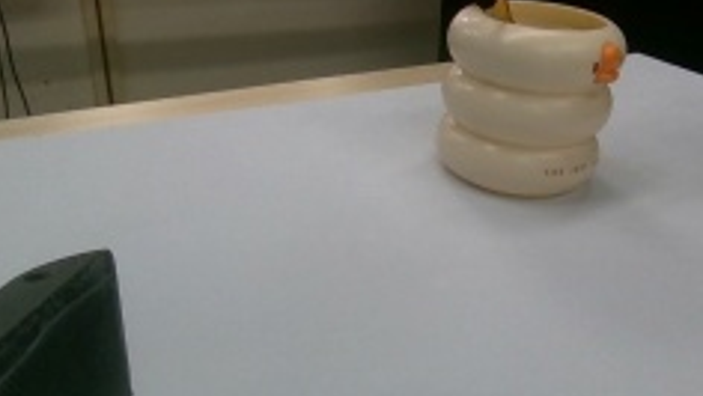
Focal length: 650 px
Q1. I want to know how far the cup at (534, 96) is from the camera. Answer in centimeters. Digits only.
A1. 36

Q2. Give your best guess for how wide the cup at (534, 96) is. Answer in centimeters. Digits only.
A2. 10

